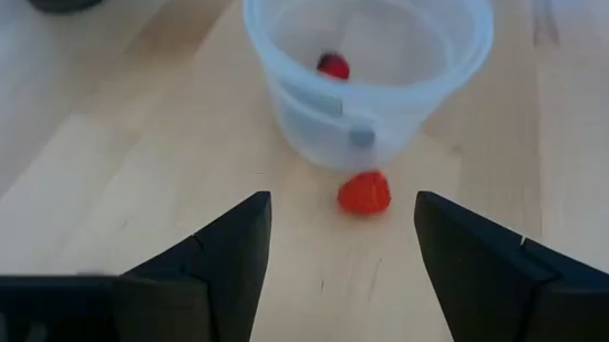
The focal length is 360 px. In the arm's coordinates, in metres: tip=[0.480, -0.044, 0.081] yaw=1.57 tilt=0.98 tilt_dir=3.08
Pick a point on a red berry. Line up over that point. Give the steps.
Red berry: pixel (365, 193)
Where the gripper would land: (308, 284)
Gap right in the picture: about 0.029 m
Gap up in the picture: about 0.042 m
Picture right, in the arm's axes = (cos(yaw), sin(yaw)) = (cos(1.57), sin(1.57)) = (0.001, 1.000)
Picture up, in the arm's axes = (-sin(yaw), cos(yaw)) = (-1.000, 0.001)
Move = gap right * picture right + gap up * picture up = 0.029 * (0.001, 1.000) + 0.042 * (-1.000, 0.001) = (-0.042, 0.029) m
Goal = tip + move = (0.480, -0.044) + (-0.042, 0.029) = (0.438, -0.015) m
Length of the move = sqrt((-0.042)^2 + 0.029^2) = 0.051 m
Lined up already (within 0.02 m)? 0.051 >= 0.02, so no
